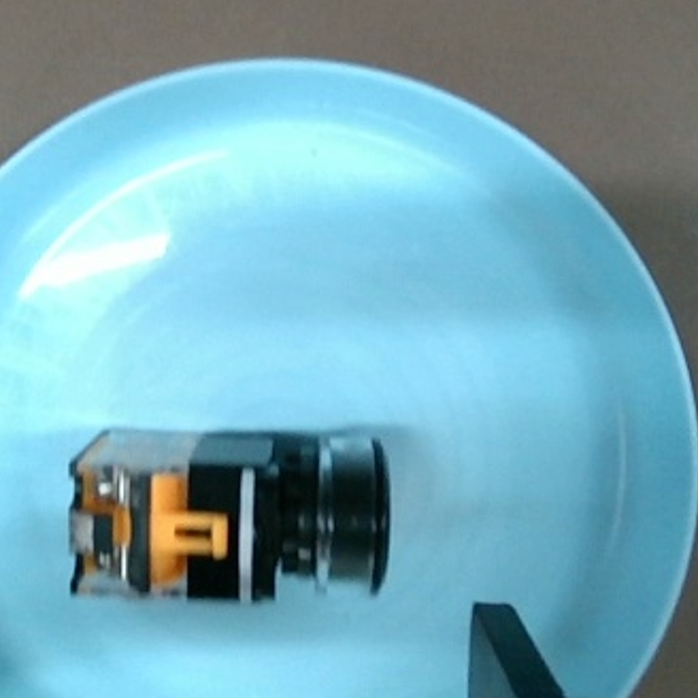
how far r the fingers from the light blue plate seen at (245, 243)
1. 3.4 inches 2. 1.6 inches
1
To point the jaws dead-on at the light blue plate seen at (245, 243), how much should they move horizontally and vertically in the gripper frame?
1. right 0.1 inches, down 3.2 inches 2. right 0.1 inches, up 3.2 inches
2
